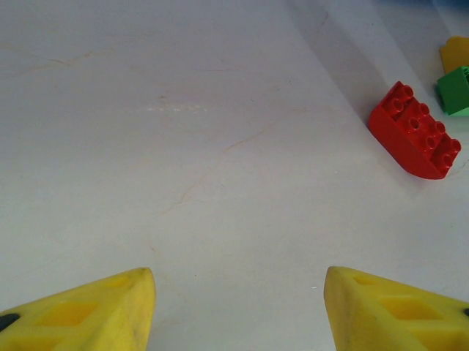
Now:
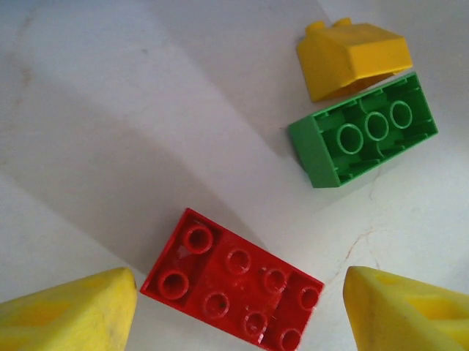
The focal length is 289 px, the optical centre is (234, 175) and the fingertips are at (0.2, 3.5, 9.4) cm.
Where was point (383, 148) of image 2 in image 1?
out of view
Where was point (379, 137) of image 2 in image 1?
out of view
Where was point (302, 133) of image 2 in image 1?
[451, 79]
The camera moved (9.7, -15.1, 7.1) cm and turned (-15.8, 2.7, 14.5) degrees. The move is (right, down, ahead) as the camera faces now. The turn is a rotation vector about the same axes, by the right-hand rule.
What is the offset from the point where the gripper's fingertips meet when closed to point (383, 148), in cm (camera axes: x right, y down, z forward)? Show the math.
In image 1: out of view, so can't triangulate
Estimated depth ≈ 13.9 cm
Right of the camera = (x − centre x) × depth / focal length = (383 − 234) × 13.9 / 289 = 7.2 cm
Down from the camera = (y − centre y) × depth / focal length = (148 − 175) × 13.9 / 289 = -1.3 cm
From the fingertips = (right, down, depth) − fingertips = (7.2, -1.3, 13.9) − (0.2, 3.5, 9.4) = (7.0, -4.8, 4.5) cm
Between the fingers? no
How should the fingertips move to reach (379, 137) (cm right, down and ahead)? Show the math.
In image 1: out of view, so can't triangulate
Estimated depth ≈ 12.6 cm
Right of the camera = (x − centre x) × depth / focal length = (379 − 234) × 12.6 / 289 = 6.3 cm
Down from the camera = (y − centre y) × depth / focal length = (137 − 175) × 12.6 / 289 = -1.7 cm
From the fingertips = (right, down, depth) − fingertips = (6.3, -1.7, 12.6) − (0.2, 3.5, 9.4) = (6.1, -5.2, 3.2) cm
Between the fingers? no
